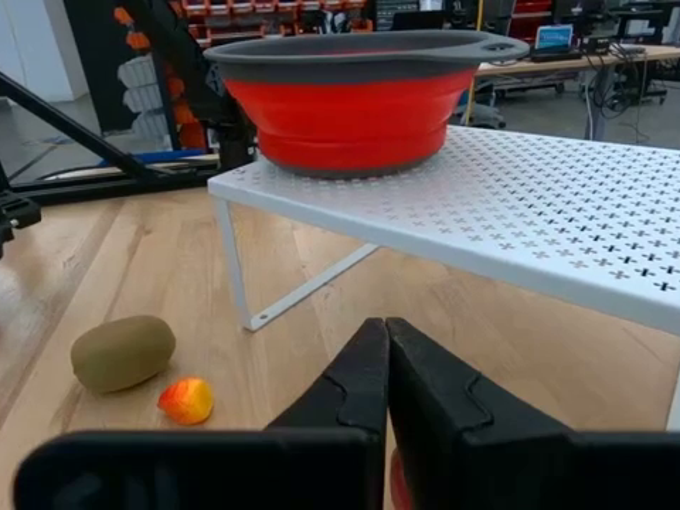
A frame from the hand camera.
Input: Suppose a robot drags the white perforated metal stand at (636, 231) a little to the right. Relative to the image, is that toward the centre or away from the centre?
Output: Away from the centre.
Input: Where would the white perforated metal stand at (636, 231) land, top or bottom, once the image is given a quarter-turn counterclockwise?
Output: Top.
